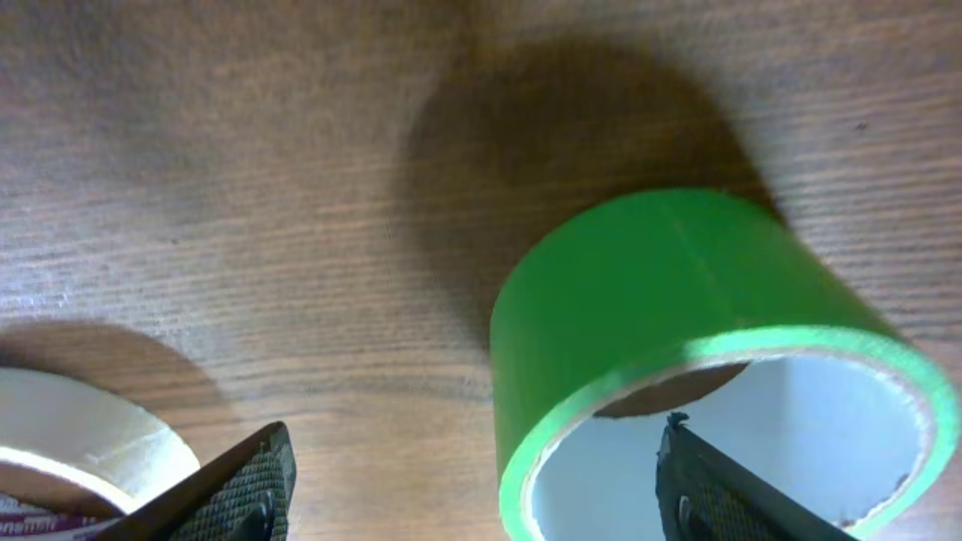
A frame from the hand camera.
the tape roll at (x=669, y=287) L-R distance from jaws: Right by 1.4 inches
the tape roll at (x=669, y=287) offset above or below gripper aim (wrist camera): Up by 1.3 inches
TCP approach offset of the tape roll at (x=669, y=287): 0.2 inches
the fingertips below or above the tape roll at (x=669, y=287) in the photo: Below
